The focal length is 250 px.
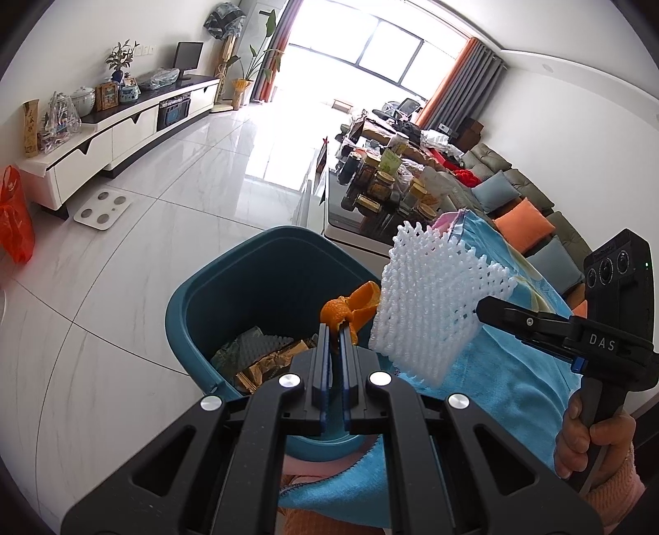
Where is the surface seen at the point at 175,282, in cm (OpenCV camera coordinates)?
(-60.1, 6.6, 82.6)

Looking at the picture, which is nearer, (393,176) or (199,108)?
(393,176)

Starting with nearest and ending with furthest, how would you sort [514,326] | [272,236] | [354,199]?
1. [514,326]
2. [272,236]
3. [354,199]

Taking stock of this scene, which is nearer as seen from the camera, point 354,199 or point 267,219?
point 354,199

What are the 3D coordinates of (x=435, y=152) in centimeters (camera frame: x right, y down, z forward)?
(108.6, -121.6, 237.9)

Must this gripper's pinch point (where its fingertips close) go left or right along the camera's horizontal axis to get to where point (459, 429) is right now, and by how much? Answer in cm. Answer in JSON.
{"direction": "right", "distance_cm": 3.4}

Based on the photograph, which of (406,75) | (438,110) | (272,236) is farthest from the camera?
(406,75)

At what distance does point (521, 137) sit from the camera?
2010 mm

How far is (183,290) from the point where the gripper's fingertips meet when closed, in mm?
130

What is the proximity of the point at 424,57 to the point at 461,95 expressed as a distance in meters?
1.511

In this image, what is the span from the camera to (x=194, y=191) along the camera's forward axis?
120.6 centimetres

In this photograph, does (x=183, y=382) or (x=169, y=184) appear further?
(x=169, y=184)

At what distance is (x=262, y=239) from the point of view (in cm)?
26.3

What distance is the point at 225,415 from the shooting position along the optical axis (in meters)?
0.063

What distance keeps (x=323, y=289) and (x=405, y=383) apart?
0.739 ft

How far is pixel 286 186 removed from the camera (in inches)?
62.90

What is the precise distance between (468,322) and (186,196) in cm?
140.2

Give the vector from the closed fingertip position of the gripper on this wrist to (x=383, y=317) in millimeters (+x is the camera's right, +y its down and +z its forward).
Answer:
(29, -4, 13)

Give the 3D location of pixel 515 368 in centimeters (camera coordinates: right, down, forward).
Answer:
(18.4, 10.5, 19.2)

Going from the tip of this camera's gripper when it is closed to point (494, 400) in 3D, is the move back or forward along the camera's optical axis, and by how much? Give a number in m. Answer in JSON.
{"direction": "forward", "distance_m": 0.024}

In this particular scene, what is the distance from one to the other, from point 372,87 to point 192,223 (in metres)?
4.155

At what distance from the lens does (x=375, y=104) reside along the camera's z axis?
3822 mm

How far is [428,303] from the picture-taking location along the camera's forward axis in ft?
0.492

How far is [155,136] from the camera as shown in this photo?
126.3 centimetres

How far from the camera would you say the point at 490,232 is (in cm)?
41.0

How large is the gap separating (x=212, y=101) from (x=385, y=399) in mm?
2763

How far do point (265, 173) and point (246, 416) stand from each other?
174.3 cm
